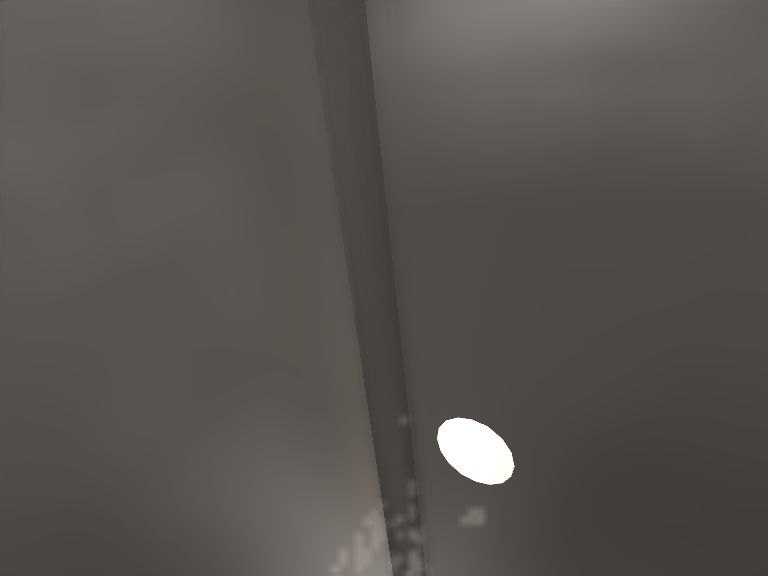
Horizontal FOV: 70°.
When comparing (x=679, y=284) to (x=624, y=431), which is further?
(x=624, y=431)

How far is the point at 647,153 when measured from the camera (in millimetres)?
116

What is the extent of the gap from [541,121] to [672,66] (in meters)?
0.028

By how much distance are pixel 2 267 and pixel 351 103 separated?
0.090 m

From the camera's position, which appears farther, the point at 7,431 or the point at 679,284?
the point at 679,284

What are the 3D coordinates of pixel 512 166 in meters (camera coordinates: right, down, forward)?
(0.031, -0.030, 0.133)

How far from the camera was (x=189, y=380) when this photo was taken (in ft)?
0.397

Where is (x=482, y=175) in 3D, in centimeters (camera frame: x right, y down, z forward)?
(2.5, -2.8, 13.8)

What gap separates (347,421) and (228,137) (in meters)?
0.101

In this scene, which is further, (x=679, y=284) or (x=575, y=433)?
(x=575, y=433)

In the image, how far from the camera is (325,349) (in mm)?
163

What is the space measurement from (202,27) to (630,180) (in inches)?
3.74

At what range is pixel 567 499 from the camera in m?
0.173

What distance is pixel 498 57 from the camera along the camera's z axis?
0.123m

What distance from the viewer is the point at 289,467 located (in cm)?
15.8

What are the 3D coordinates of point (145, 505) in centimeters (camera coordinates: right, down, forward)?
(-5.1, 4.6, 11.7)

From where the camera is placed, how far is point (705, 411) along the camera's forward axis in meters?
0.135

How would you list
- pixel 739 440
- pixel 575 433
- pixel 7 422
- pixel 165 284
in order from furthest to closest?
pixel 575 433, pixel 739 440, pixel 165 284, pixel 7 422

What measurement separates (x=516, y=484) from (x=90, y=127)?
15.9cm

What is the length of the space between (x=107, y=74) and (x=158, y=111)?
0.036ft

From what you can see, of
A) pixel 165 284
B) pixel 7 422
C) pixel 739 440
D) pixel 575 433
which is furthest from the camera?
pixel 575 433

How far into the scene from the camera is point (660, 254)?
12.4 cm

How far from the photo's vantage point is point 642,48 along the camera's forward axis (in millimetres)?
108
